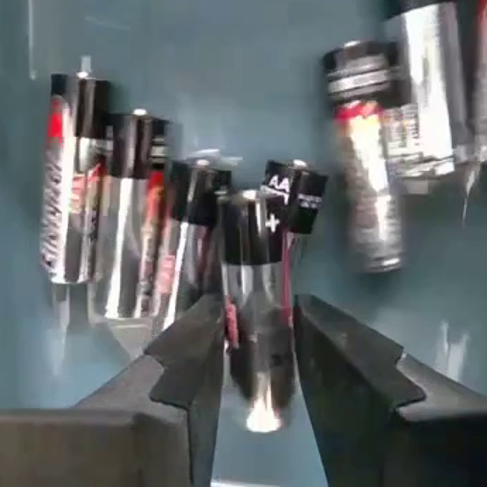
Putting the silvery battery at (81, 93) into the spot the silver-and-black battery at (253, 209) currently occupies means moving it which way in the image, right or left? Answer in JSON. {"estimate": "right"}
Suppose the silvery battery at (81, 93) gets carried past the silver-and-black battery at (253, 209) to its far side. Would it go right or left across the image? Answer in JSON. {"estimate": "right"}
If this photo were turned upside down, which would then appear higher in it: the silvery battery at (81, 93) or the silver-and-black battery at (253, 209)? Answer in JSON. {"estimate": "the silver-and-black battery"}
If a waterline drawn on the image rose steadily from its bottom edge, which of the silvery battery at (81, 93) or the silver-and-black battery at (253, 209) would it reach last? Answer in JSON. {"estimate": "the silvery battery"}
